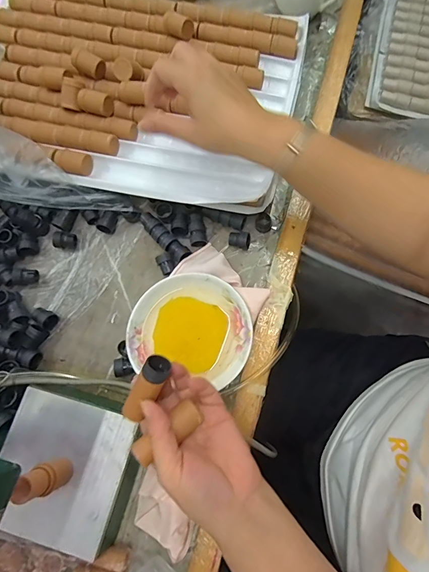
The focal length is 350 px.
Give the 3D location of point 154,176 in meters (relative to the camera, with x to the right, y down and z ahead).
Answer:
(-0.069, -0.130, 0.422)

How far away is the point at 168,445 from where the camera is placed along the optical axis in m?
0.269

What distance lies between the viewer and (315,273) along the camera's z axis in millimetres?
727

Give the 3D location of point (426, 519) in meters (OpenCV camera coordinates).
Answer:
(0.131, 0.143, 0.208)

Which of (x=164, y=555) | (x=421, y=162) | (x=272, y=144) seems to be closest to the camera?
(x=272, y=144)

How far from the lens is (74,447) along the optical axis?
1.177 feet

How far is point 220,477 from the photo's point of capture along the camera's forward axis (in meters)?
0.273

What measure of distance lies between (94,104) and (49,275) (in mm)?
216

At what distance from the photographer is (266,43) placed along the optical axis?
1.514 ft

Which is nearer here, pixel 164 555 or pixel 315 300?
pixel 164 555

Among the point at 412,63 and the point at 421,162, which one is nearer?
the point at 421,162

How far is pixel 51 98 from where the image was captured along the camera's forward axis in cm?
46.3

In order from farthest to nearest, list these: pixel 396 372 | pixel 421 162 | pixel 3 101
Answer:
pixel 421 162, pixel 3 101, pixel 396 372

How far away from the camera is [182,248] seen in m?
0.432

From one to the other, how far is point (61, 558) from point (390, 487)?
0.294 metres

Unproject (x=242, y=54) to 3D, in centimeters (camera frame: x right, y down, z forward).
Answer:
(3.8, -30.6, 45.5)

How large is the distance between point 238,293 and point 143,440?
176 millimetres

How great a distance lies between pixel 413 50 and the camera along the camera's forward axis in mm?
670

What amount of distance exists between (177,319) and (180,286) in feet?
0.133

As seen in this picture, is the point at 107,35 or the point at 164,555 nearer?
the point at 164,555

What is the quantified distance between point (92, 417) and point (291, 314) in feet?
0.755

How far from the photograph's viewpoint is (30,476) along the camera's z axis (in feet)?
1.013

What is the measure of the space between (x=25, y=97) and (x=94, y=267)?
0.233 metres
